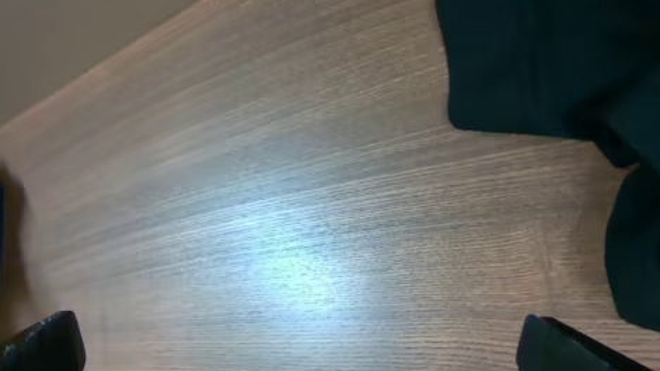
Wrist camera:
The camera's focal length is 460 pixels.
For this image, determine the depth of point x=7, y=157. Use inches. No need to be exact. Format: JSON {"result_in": 27}
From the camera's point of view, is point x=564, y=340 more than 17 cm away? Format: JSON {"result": false}
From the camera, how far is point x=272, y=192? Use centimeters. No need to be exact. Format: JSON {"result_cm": 38}
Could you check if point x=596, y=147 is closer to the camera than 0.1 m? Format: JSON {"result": false}
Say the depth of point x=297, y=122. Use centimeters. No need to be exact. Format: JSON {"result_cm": 38}
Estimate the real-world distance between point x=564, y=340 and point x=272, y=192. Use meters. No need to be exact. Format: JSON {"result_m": 0.31}
